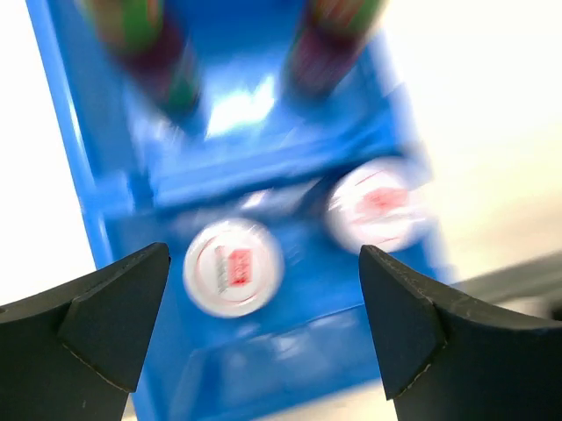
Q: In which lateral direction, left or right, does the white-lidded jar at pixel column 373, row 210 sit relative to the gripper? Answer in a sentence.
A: In the photo, the white-lidded jar at pixel column 373, row 210 is found to the right of the gripper.
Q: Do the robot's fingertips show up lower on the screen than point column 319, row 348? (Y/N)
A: N.
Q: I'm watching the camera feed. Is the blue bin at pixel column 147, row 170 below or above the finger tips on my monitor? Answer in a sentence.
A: In the camera image, the blue bin at pixel column 147, row 170 is above the finger tips.
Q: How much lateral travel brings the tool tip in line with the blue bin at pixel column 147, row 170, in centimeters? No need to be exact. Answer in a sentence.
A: To be in line with the blue bin at pixel column 147, row 170, the fingertips should slide 11 centimeters to the left.
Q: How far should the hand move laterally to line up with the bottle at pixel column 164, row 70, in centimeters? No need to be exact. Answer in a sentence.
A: The lateral offset of the bottle at pixel column 164, row 70 from the gripper fingertips is 6 centimeters to the left.
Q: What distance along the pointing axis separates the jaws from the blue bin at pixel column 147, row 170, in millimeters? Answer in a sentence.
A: Along the tool axis, the blue bin at pixel column 147, row 170 sits beyond the tool tip by 152 millimeters.
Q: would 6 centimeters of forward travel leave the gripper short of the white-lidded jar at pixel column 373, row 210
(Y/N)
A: Y.
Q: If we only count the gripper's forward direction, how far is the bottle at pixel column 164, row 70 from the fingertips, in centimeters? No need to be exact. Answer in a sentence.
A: Looking down the gripper's axis, the fingertips are behind the bottle at pixel column 164, row 70 by 13 centimeters.
